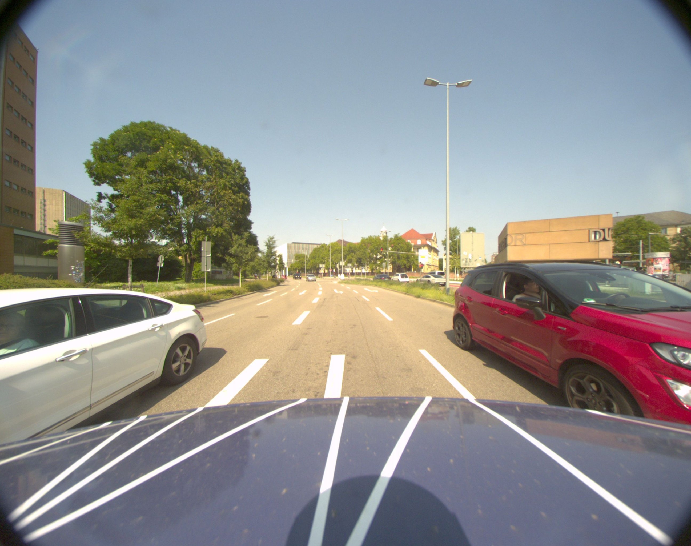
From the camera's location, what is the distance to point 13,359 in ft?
6.86

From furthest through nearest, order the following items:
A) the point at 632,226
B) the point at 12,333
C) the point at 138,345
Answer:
1. the point at 632,226
2. the point at 138,345
3. the point at 12,333

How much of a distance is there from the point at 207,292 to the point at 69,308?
15.4 m

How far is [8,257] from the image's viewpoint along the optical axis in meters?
17.4

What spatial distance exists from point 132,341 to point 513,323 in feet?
15.4

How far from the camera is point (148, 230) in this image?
10.0 m

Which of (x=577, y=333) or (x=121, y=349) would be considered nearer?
(x=577, y=333)

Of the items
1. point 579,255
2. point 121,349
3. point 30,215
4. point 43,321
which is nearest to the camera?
point 43,321

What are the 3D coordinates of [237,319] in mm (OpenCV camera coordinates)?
(-4307, 1716, 9593)

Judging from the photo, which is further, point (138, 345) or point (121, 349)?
point (138, 345)

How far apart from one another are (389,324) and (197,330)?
5.42 meters

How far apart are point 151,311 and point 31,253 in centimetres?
2822

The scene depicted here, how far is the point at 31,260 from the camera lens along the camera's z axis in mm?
19743

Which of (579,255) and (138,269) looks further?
(138,269)

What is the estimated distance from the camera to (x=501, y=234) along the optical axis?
1488 inches

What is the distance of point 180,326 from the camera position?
12.0 ft

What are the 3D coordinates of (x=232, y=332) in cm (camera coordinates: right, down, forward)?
(-342, 170, 722)

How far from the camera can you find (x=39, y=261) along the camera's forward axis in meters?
20.6

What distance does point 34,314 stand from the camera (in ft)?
7.20

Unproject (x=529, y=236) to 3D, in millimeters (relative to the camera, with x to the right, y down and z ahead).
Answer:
(21560, -4614, 28590)

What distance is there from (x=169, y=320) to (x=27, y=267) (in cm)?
2784

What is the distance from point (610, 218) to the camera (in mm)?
25373

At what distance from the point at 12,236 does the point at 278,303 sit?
830 inches
